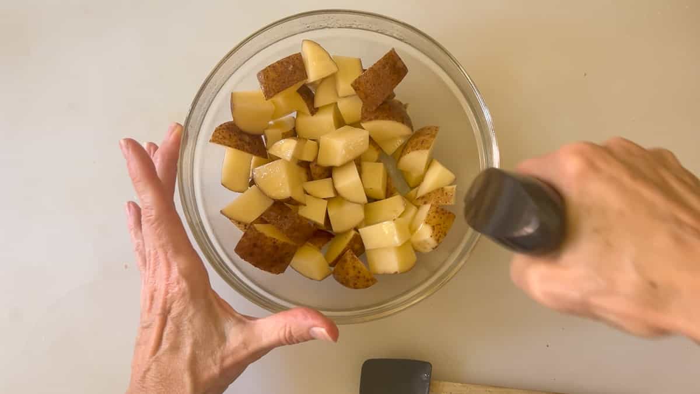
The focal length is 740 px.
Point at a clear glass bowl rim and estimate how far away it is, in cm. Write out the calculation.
Pixel: (189, 185)
Opposite edges: (186, 219), (491, 121)
Span in the image = √((491 - 186)² + (219 - 121)²) = 320 px
Actual span ≈ 22.7 cm
Distance = focal length × actual span / span in the image = 740 × 22.7 / 320 = 52.5 cm
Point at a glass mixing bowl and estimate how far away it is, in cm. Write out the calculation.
Pixel: (427, 108)
Opposite edges: (211, 265), (455, 60)
Span in the image = √((455 - 211)² + (265 - 60)²) = 319 px
Actual span ≈ 23.3 cm
Distance = focal length × actual span / span in the image = 740 × 23.3 / 319 = 54.1 cm
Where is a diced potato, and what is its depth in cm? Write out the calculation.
Pixel: (380, 80)
Opposite edges: (361, 101), (400, 58)
Span in the image = √((400 - 361)² + (101 - 58)²) = 58 px
Actual span ≈ 3.9 cm
Distance = focal length × actual span / span in the image = 740 × 3.9 / 58 = 49.8 cm
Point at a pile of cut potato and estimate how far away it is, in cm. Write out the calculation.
Pixel: (332, 170)
Opposite edges: (263, 69), (402, 271)
Span in the image = √((402 - 263)² + (271 - 69)²) = 245 px
Actual span ≈ 17.0 cm
Distance = focal length × actual span / span in the image = 740 × 17.0 / 245 = 51.3 cm
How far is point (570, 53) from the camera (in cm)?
56.3
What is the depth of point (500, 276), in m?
0.549
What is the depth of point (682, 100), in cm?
56.0
